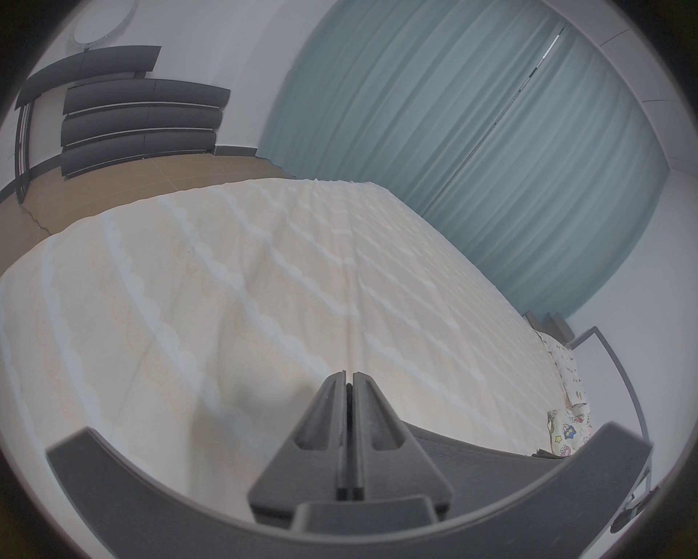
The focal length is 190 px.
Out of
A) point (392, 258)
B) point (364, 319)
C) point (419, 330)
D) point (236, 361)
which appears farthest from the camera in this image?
point (392, 258)

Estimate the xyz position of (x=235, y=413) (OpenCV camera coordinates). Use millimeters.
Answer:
(-77, 91, 99)

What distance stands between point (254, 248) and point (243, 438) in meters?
0.19

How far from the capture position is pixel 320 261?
0.869 ft

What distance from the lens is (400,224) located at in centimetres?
64.2

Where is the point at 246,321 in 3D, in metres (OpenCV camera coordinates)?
(-0.089, 0.037, 0.151)

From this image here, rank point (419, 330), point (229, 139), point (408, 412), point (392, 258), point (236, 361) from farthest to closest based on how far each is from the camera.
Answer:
point (229, 139) > point (392, 258) > point (419, 330) > point (408, 412) > point (236, 361)

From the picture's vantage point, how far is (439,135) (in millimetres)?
1015

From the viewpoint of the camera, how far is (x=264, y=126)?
1415 mm

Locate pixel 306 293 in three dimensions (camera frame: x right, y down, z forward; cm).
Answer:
(-4.8, 1.6, 21.0)

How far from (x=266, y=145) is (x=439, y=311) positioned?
2.07 metres

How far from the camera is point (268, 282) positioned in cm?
19.3

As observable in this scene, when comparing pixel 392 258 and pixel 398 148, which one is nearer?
pixel 392 258

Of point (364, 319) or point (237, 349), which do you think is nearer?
point (237, 349)

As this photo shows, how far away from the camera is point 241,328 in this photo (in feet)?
0.47

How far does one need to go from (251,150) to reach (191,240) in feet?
6.48

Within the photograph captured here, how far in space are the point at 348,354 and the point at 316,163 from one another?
1683 mm

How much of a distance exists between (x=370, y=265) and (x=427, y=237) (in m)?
0.54

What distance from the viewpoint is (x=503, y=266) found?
3.955 feet

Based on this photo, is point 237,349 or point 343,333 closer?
point 237,349

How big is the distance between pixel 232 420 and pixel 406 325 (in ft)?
0.76

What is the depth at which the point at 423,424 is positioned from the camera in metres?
0.16

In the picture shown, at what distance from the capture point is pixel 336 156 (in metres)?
1.36
